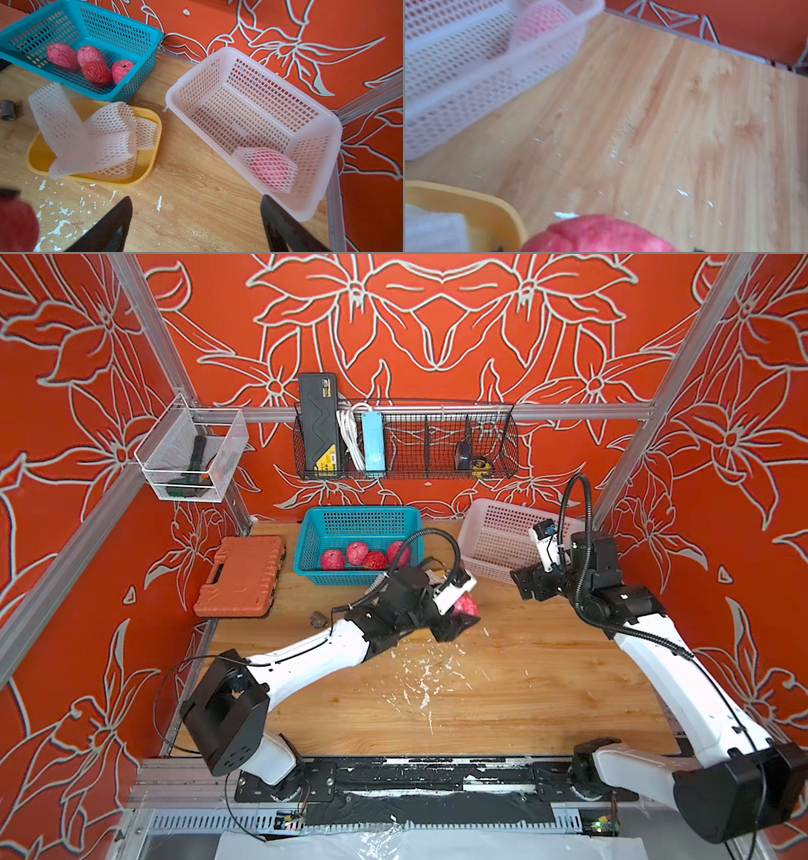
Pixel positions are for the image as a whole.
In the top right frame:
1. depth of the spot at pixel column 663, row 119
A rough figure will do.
around 41 cm
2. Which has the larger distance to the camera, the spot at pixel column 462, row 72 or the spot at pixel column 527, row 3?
the spot at pixel column 527, row 3
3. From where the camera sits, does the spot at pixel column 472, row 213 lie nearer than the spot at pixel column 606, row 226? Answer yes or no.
no
